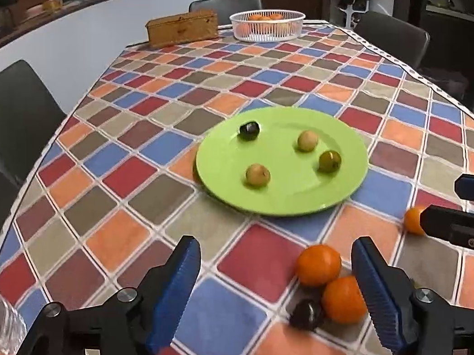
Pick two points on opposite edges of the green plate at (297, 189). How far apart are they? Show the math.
Real size ~ 21.5 cm
Edges: (195, 161), (367, 161)
Size in pixels = 367 - 195 = 172 px
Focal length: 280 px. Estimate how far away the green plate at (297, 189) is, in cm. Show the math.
Distance from the camera = focal length * real size / size in pixels = 280 * 21.5 / 172 = 35.0 cm
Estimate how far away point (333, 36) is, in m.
0.90
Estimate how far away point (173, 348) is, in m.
0.19
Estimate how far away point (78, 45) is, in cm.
127.0
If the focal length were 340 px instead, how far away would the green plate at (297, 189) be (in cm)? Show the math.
Distance from the camera = focal length * real size / size in pixels = 340 * 21.5 / 172 = 42.5 cm
